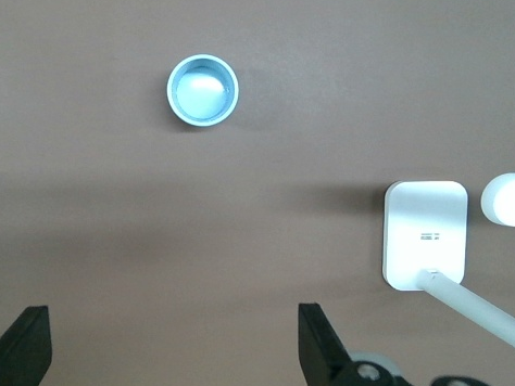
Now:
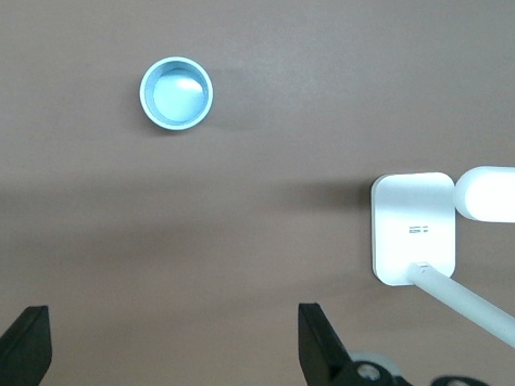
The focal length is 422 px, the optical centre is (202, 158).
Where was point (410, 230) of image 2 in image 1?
[421, 237]
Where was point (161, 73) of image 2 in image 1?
[186, 70]
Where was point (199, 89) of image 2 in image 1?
[222, 88]
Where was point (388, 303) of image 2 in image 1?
[397, 307]
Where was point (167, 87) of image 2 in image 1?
[192, 84]
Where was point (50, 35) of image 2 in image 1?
[78, 27]
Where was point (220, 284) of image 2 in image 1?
[232, 281]
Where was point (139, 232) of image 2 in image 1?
[155, 226]
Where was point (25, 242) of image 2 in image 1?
[42, 230]
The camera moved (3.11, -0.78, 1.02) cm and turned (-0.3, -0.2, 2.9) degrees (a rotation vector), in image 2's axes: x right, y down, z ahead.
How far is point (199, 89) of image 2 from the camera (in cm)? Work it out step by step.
In image 1: (222, 88)
Lens distortion: small
With the camera's turn undone = (222, 88) rotated by (0.3, 0.2, -2.9) degrees = (220, 85)
Shift in x = 220 - 199 = 21 px
Pixels from centre = 220 - 202 = 18 px
Depth = (focal length × move right - pixels from centre × move ahead) / shift = (422 × 3.11 - 18 × 1.02) / 21 = (1312.42 - 18.36) / 21 = 1294.06 / 21 = 61.6 cm
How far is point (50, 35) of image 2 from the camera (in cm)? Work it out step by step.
In image 1: (78, 27)
Lens distortion: small
With the camera's turn undone = (78, 27) rotated by (0.3, 0.2, -2.9) degrees = (73, 31)
Shift in x = 73 - 50 = 23 px
Pixels from centre = 73 - 202 = -129 px
Depth = (focal length × move right - pixels from centre × move ahead) / shift = (422 × 3.11 - (-129) × 1.02) / 23 = (1312.42 - (-131.58)) / 23 = 1444 / 23 = 62.8 cm
